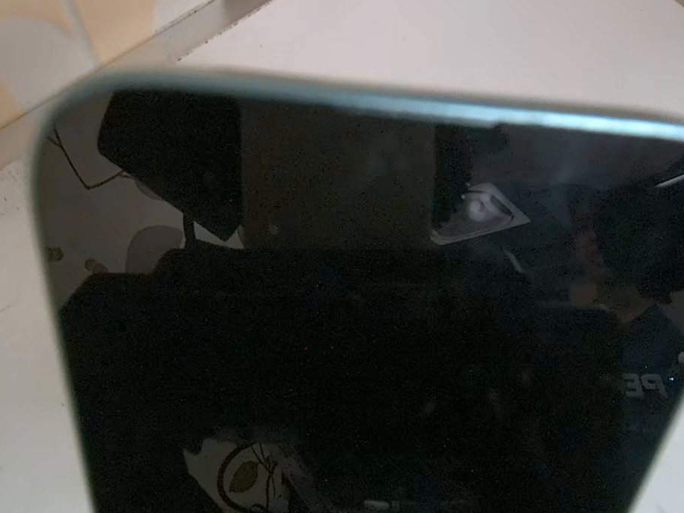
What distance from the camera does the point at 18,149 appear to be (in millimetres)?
253

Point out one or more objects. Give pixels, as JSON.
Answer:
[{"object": "phone", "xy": [377, 360]}]

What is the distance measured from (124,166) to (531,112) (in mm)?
37

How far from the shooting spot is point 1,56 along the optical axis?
0.798 ft

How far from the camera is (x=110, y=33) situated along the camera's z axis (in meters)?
0.275

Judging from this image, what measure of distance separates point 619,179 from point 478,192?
13 mm

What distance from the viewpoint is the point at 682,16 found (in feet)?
1.000

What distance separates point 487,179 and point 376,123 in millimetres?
12

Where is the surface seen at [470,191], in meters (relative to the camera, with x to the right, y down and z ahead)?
(0.012, -0.005, 0.049)

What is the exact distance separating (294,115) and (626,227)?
0.109 ft

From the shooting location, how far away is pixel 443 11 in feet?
0.966

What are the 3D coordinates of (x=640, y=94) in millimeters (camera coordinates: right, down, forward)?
(159, -79, 280)

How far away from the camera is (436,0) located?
297mm

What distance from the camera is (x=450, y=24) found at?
0.954 feet

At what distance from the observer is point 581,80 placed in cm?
28.1
